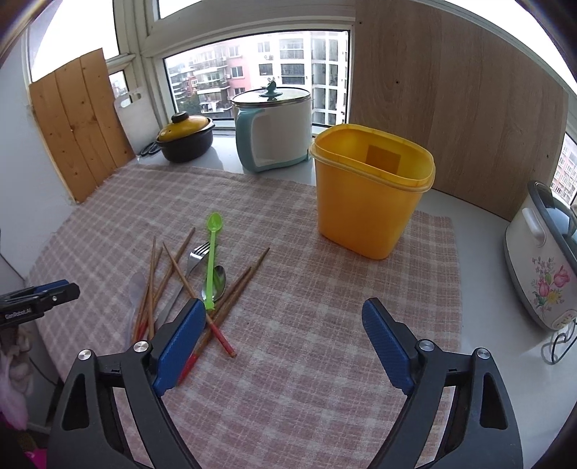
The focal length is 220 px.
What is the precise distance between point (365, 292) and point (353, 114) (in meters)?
0.354

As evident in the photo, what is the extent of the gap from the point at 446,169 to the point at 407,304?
0.321 m

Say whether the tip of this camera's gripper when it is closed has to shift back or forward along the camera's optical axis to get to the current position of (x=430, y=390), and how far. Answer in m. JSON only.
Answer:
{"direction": "back", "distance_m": 0.085}

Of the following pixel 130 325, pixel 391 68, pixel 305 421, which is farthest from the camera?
pixel 391 68

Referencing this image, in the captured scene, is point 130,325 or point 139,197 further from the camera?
point 139,197

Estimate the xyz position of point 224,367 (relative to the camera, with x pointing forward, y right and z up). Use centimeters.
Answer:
(21.0, -6.6, -14.0)

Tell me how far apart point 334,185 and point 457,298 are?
0.233 metres

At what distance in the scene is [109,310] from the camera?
25.2 cm

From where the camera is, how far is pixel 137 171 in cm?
52.3

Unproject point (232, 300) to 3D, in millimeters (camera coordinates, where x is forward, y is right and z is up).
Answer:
(261, -64, -75)

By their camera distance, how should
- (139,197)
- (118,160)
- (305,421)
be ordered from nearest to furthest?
(305,421)
(139,197)
(118,160)

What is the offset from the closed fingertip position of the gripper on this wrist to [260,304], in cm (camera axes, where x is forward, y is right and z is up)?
(13.2, -3.1, -4.2)

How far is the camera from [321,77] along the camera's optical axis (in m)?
0.454

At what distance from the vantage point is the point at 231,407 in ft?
0.586

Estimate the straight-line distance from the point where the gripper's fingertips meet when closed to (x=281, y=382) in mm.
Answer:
132

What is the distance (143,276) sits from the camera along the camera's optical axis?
0.959 feet

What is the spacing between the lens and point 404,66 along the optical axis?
0.908 feet

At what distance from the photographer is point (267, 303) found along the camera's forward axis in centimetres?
26.1

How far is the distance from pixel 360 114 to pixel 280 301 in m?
0.388

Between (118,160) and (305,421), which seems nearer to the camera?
(305,421)

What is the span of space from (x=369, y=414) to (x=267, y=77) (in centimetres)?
73.5

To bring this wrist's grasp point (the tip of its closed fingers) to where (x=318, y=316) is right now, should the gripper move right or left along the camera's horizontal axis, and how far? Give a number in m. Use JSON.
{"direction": "right", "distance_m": 0.039}

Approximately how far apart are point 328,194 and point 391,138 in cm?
12.5

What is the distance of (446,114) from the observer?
0.966 ft

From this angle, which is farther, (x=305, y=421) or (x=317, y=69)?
(x=317, y=69)

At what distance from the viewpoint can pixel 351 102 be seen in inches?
14.97

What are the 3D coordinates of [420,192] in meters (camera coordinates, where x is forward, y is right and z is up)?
(0.182, 0.131, 0.046)
